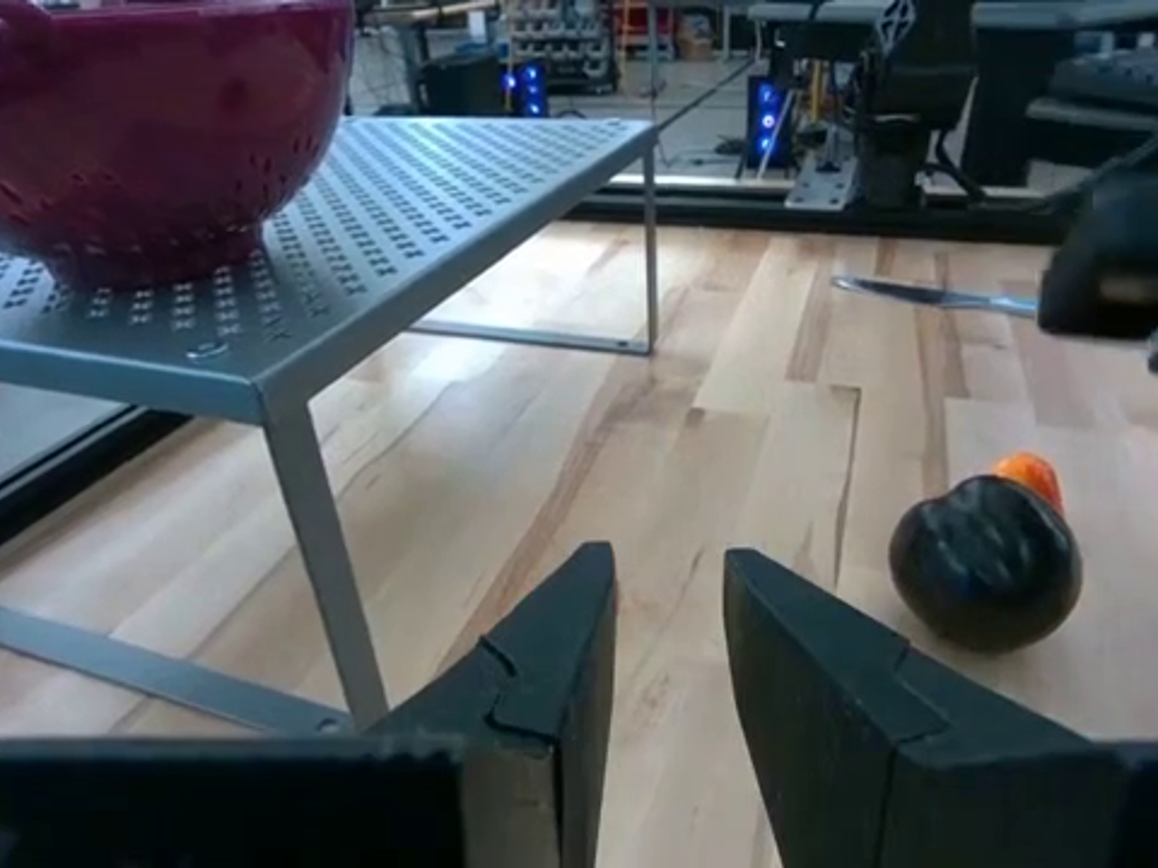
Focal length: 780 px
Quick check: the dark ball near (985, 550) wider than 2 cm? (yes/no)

Yes.

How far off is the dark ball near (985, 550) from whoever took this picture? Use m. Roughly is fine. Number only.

0.25

